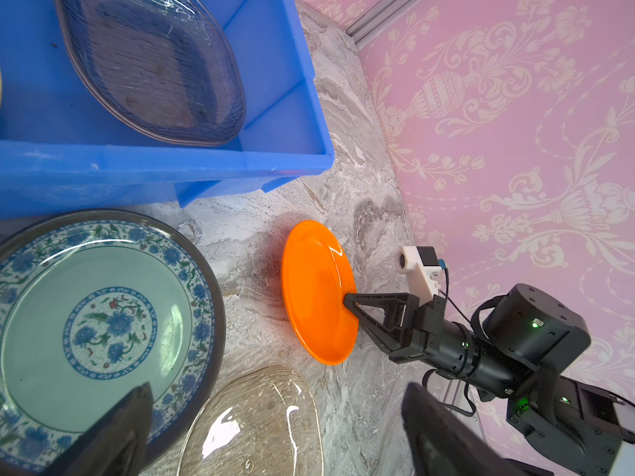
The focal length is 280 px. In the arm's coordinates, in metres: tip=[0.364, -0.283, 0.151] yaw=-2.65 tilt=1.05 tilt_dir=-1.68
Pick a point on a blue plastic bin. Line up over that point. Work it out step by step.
Blue plastic bin: pixel (60, 157)
Going straight down, the gripper lands at: (140, 371)
Gap right in the picture ≈ -0.071 m
Gap up in the picture ≈ 0.075 m
Picture right, in the arm's axes = (cos(yaw), sin(yaw)) = (cos(-2.65), sin(-2.65)) = (-0.882, -0.472)
Picture up, in the arm's axes = (-sin(yaw), cos(yaw)) = (0.472, -0.882)
Move = gap right × picture right + gap up × picture up = -0.071 × (-0.882, -0.472) + 0.075 × (0.472, -0.882) = (0.098, -0.033) m
Goal = tip + move = (0.364, -0.283) + (0.098, -0.033) = (0.462, -0.316) m
Length of the move = √(0.098² + (-0.033)²) = 0.103 m
Already lined up (within 0.02 m)? 0.103 ≥ 0.02, so no
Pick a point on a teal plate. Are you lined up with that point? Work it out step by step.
Teal plate: pixel (85, 312)
Going straight down, the gripper lands at: (140, 371)
Gap right in the picture ≈ -0.038 m
Gap up in the picture ≈ 0.034 m
Picture right, in the arm's axes = (cos(yaw), sin(yaw)) = (cos(-2.65), sin(-2.65)) = (-0.882, -0.472)
Picture up, in the arm's axes = (-sin(yaw), cos(yaw)) = (0.472, -0.882)
Move = gap right × picture right + gap up × picture up = -0.038 × (-0.882, -0.472) + 0.034 × (0.472, -0.882) = (0.050, -0.012) m
Goal = tip + move = (0.364, -0.283) + (0.050, -0.012) = (0.414, -0.295) m
Length of the move = √(0.050² + (-0.012)²) = 0.051 m
Lined up (within 0.02 m)? 0.051 ≥ 0.02, so no
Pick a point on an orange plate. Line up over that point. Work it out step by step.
Orange plate: pixel (317, 277)
Going straight down, the gripper lands at: (140, 371)
Gap right in the picture ≈ 0.193 m
Gap up in the picture ≈ 0.087 m
Picture right, in the arm's axes = (cos(yaw), sin(yaw)) = (cos(-2.65), sin(-2.65)) = (-0.882, -0.472)
Picture up, in the arm's axes = (-sin(yaw), cos(yaw)) = (0.472, -0.882)
Move = gap right × picture right + gap up × picture up = 0.193 × (-0.882, -0.472) + 0.087 × (0.472, -0.882) = (-0.129, -0.168) m
Goal = tip + move = (0.364, -0.283) + (-0.129, -0.168) = (0.235, -0.451) m
Length of the move = √((-0.129)² + (-0.168)²) = 0.212 m
Already lined up (within 0.02 m)? 0.212 ≥ 0.02, so no
